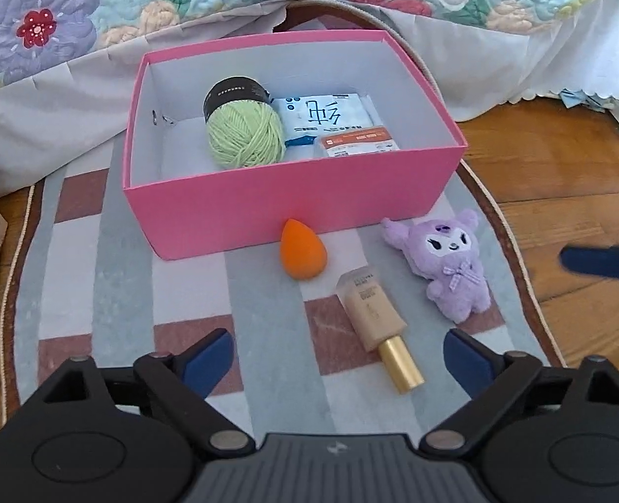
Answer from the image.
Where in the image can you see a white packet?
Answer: (331, 123)
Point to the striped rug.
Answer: (134, 288)
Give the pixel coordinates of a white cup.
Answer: white cup not found
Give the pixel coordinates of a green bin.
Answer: no green bin visible
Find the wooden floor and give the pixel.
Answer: (601, 166)
